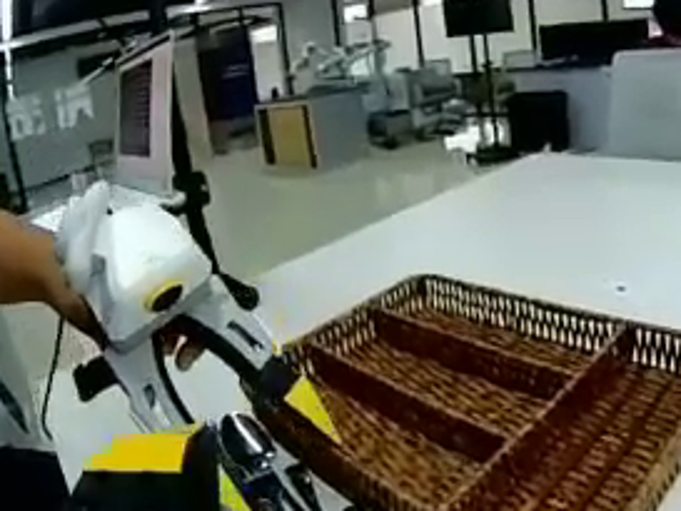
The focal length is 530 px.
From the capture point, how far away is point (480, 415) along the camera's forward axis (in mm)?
416

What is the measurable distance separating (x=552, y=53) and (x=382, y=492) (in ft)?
17.032

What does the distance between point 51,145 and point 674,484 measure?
6.674 meters

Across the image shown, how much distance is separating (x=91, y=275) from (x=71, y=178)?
6395 mm

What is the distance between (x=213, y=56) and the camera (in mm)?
5987

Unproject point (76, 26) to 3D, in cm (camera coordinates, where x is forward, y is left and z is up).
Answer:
(556.7, 350.5, 262.4)

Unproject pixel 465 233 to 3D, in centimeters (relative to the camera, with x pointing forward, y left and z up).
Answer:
(83.9, -20.2, 3.7)

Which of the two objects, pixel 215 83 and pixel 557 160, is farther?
pixel 215 83

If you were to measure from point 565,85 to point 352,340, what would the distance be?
14.802 feet

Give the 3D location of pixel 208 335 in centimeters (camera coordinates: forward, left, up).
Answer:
(32.3, 8.5, -5.0)

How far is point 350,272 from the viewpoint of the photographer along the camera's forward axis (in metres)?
0.783

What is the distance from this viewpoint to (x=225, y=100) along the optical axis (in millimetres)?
6152

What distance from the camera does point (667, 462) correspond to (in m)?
0.260

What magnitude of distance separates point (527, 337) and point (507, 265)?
210 mm

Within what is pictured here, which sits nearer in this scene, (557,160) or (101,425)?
(101,425)

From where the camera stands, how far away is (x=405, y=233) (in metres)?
0.900

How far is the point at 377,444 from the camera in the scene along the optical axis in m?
0.418

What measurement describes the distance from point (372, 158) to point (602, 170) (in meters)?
4.723

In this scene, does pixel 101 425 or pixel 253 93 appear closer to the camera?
pixel 101 425

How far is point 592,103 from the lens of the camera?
414.0 centimetres

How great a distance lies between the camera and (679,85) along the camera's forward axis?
96.6 centimetres

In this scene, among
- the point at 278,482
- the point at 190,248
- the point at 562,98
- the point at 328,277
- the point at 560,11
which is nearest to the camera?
the point at 190,248

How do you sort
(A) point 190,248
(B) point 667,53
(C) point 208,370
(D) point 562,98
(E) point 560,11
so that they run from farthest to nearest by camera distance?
(E) point 560,11
(D) point 562,98
(B) point 667,53
(C) point 208,370
(A) point 190,248
